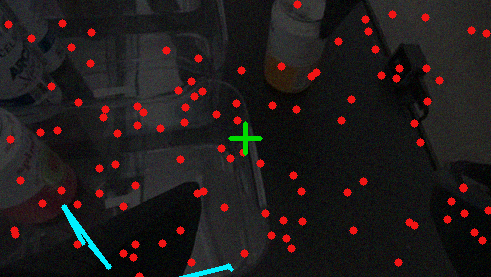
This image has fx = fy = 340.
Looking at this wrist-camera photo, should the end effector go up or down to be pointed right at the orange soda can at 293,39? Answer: Up.
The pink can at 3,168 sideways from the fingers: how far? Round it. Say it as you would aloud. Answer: Twenty-one centimetres left.
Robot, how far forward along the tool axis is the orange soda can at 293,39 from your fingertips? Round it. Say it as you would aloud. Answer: Twenty-six centimetres.
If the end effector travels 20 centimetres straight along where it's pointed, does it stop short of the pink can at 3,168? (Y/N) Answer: N.
